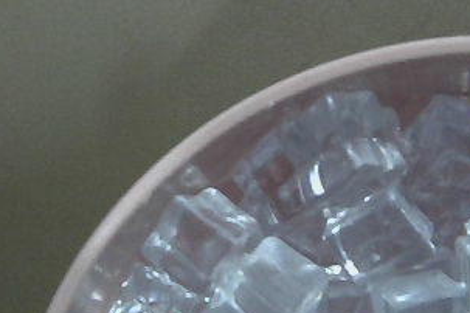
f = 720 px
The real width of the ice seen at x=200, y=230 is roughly 25 mm.
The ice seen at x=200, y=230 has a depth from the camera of 191 mm.
